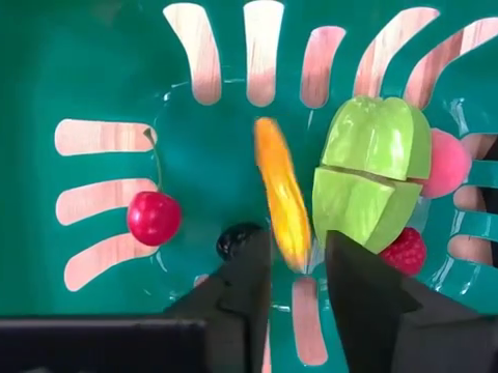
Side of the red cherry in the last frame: left.
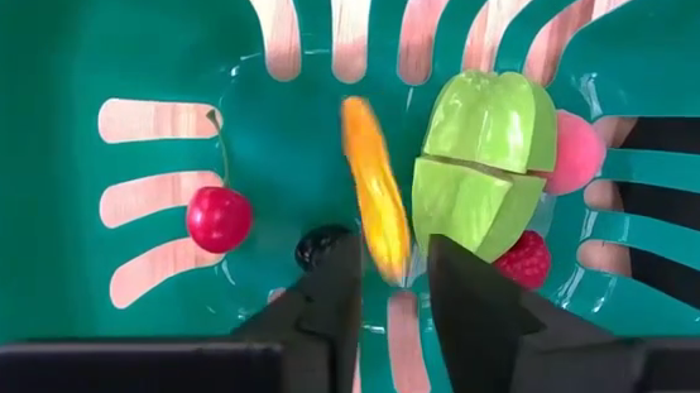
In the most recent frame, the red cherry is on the left.
